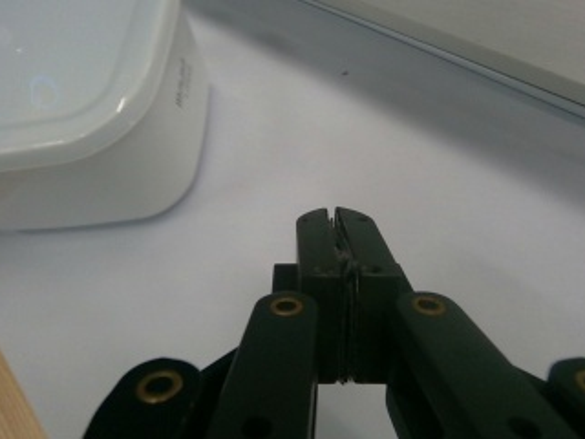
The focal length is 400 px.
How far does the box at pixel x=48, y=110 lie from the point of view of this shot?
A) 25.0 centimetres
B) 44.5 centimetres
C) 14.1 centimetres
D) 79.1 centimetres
C) 14.1 centimetres
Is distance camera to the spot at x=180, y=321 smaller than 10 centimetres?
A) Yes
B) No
B) No
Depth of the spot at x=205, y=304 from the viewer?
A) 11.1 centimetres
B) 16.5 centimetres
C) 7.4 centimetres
B) 16.5 centimetres
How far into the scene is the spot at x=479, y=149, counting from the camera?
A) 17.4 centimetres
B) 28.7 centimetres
A) 17.4 centimetres
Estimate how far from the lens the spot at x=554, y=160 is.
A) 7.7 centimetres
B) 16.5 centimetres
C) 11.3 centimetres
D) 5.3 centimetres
B) 16.5 centimetres
